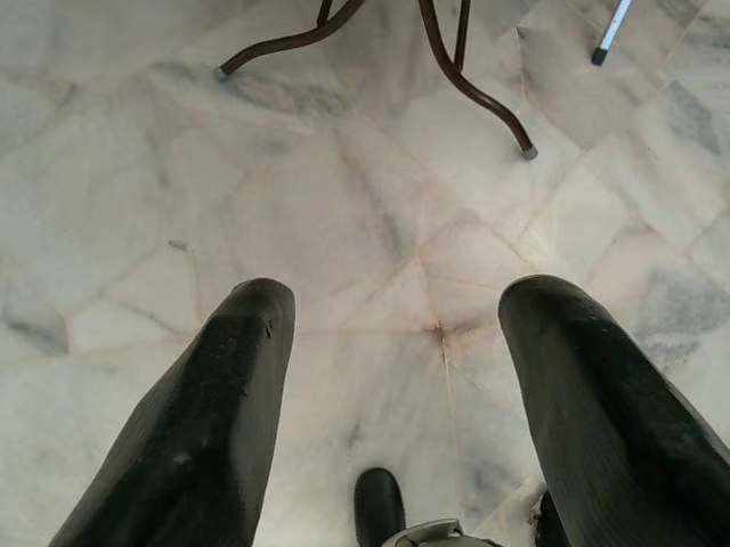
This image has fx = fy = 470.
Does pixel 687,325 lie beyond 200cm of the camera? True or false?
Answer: false
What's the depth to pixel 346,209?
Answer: About 82.7cm.
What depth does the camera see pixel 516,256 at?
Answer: Pixel 516,256 sits about 83.4cm away.
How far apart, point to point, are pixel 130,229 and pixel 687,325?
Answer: My estimate is 98.5cm.
